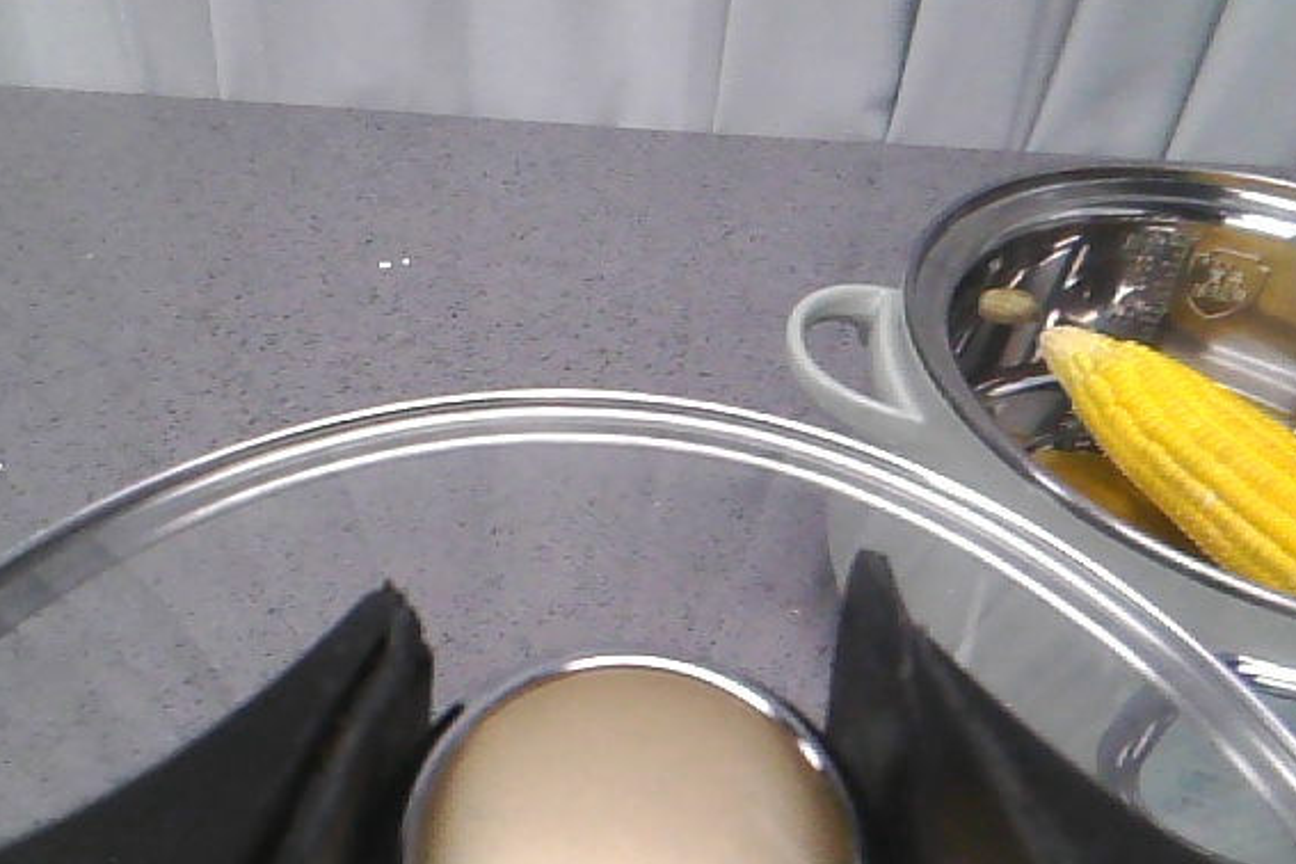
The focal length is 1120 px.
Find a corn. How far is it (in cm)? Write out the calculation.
Position in the image: (1269, 508)
Edge pixels: (1176, 523), (1259, 408)
Size in the image = √((1259 − 1176)² + (523 − 408)²) = 142 px
Physical size ≈ 4.8 cm
Distance = focal length × physical size / size in the image = 1120 × 4.8 / 142 = 37.9 cm
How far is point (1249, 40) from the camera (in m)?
0.704
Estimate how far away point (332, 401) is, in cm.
50.8
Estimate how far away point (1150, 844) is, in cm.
7.6
